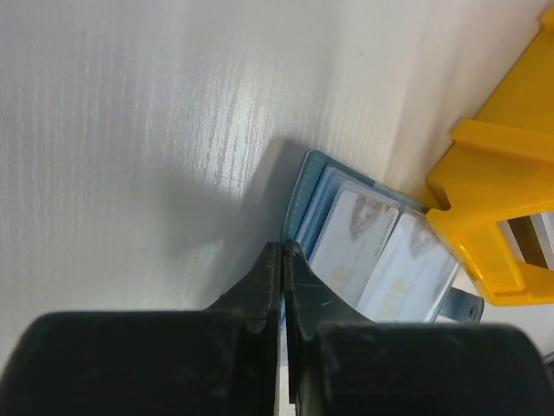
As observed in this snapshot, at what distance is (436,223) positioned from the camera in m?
0.18

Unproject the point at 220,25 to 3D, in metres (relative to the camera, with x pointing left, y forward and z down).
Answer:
(0.019, 0.123, -0.063)

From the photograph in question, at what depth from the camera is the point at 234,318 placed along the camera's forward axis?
1.50 inches

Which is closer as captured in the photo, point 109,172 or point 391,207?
point 109,172

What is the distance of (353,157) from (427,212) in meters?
0.06

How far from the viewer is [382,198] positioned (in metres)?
0.17

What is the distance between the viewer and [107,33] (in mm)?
108

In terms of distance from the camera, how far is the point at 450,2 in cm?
16.9

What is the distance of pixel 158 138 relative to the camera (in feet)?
0.41

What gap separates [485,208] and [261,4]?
0.438 ft

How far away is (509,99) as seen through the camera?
0.647 ft

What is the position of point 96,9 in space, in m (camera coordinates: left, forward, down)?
(0.054, 0.104, -0.059)

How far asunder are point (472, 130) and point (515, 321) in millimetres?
276

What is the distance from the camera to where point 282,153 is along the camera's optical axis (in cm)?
15.3

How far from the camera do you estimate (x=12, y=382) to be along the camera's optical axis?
0.03 meters

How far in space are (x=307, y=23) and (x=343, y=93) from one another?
0.03 metres

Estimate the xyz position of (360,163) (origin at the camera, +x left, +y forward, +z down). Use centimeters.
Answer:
(-4.2, 17.8, -2.2)

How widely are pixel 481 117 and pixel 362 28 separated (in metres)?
0.10

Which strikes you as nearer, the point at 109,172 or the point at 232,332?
the point at 232,332

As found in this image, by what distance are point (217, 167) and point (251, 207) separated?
2.5 centimetres

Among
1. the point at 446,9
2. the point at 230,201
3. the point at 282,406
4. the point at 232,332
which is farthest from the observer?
the point at 446,9

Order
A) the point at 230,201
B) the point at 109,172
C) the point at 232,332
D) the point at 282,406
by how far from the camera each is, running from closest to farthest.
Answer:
1. the point at 232,332
2. the point at 282,406
3. the point at 109,172
4. the point at 230,201
